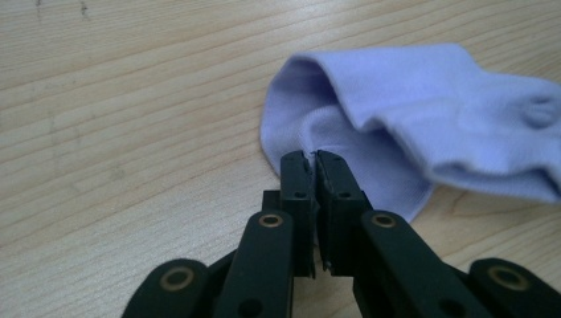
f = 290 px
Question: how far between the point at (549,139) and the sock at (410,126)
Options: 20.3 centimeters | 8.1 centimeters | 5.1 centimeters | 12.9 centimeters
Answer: 5.1 centimeters

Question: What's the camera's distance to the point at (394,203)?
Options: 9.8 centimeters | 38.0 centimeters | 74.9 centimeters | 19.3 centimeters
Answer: 9.8 centimeters

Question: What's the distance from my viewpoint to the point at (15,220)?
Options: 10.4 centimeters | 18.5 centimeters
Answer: 10.4 centimeters

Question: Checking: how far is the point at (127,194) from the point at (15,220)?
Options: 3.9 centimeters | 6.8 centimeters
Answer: 3.9 centimeters

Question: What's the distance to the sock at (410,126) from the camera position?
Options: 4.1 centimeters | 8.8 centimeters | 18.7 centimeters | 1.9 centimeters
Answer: 8.8 centimeters

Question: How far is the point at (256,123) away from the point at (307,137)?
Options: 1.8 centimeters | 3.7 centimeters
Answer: 3.7 centimeters

